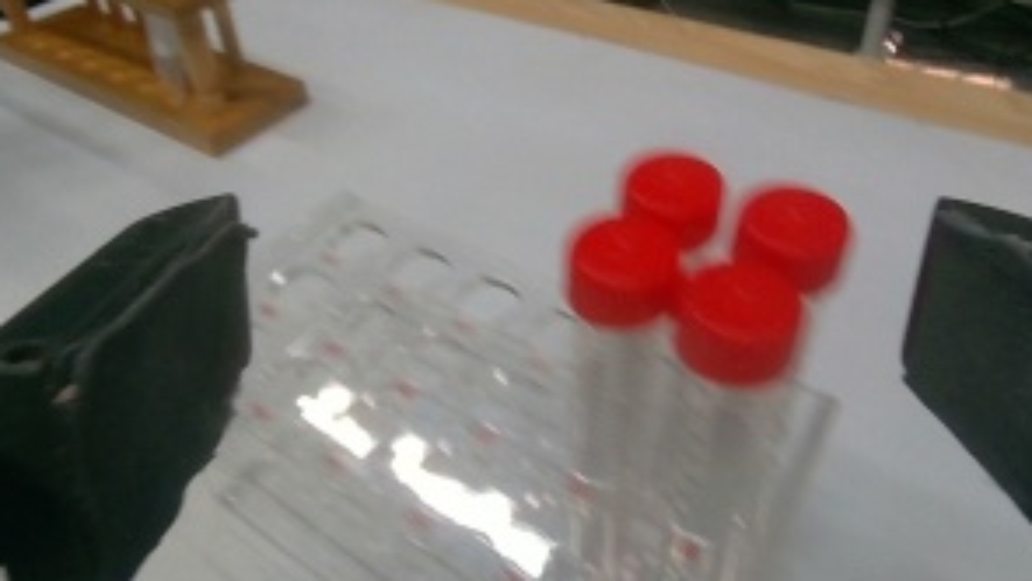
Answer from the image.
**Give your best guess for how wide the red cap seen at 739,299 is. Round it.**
2 cm

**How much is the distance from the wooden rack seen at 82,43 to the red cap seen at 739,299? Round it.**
49 cm

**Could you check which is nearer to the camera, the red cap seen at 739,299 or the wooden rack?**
The red cap

